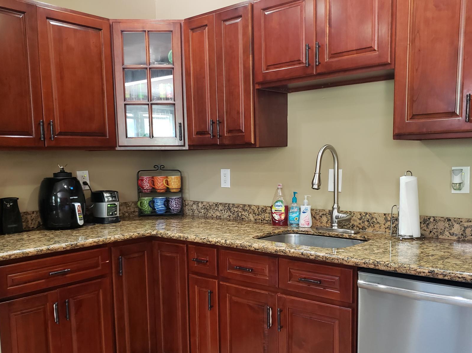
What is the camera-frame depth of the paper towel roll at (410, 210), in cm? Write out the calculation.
Edges: (409, 175), (409, 238)
True size across the view ≈ 30.2 cm
Apparent size = 238 − 175 = 63 px
Focal length ≈ 460 px
Depth = focal length × true size ÷ apparent size = 460 × 30.2 ÷ 63 = 220.5 cm
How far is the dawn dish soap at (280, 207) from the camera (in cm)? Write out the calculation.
Edges: (279, 184), (279, 225)
True size across the view ≈ 25.0 cm
Apparent size = 225 − 184 = 41 px
Depth = focal length × true size ÷ apparent size = 460 × 25.0 ÷ 41 = 280.5 cm
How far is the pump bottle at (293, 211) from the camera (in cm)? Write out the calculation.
Edges: (295, 191), (292, 227)
True size across the view ≈ 20.9 cm
Apparent size = √((295 − 292)² + (227 − 191)²) = 36 px
Depth = focal length × true size ÷ apparent size = 460 × 20.9 ÷ 36 = 267.1 cm
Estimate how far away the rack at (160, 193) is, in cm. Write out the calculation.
Edges: (160, 165), (160, 215)
True size across the view ≈ 35.5 cm
Apparent size = 215 − 165 = 50 px
Depth = focal length × true size ÷ apparent size = 460 × 35.5 ÷ 50 = 326.6 cm
